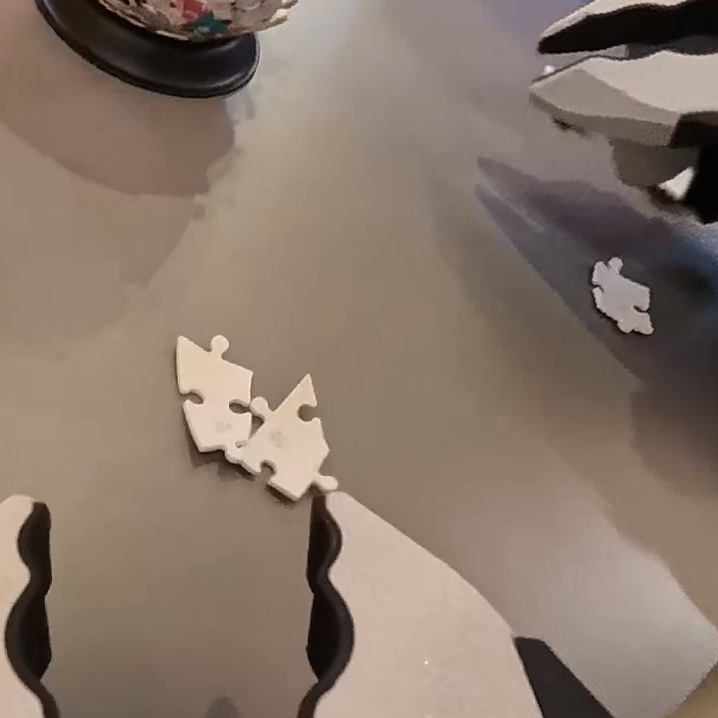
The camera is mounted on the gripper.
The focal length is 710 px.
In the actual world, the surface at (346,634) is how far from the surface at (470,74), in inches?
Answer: 14.2 in.
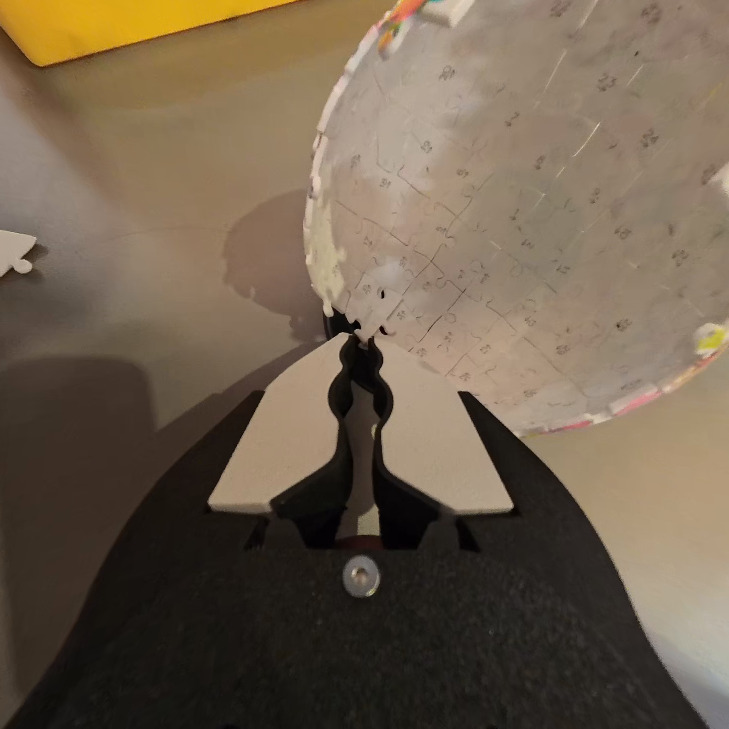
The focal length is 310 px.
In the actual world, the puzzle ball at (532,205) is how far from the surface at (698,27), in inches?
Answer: 1.9 in.
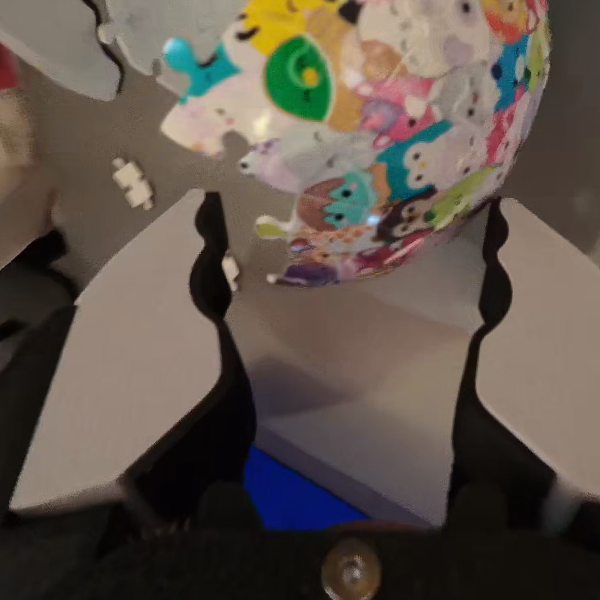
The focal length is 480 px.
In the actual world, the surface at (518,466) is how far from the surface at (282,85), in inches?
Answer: 2.6 in.
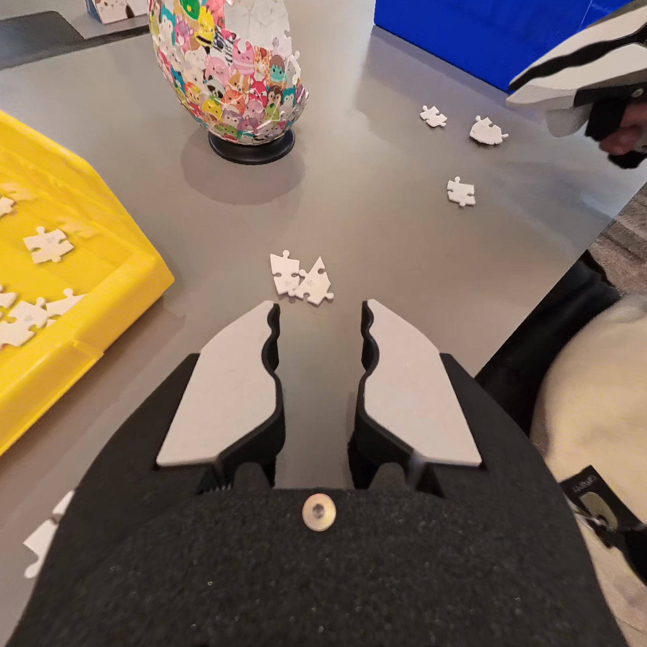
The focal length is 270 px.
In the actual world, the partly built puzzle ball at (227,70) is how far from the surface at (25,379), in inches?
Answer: 9.0 in.
